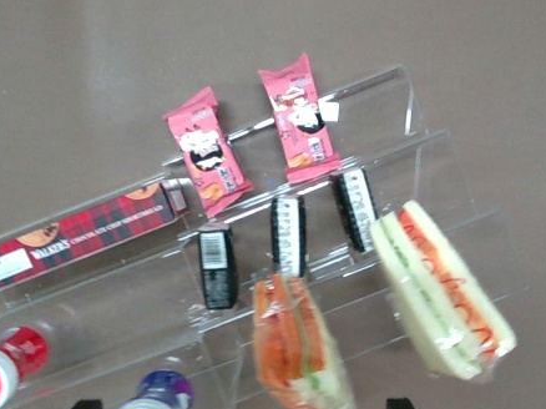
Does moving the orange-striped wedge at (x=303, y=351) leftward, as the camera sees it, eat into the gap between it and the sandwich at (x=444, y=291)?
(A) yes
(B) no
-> B
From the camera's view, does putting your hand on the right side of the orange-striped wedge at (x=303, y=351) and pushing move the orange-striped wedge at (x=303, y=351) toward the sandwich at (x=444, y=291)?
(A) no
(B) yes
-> A
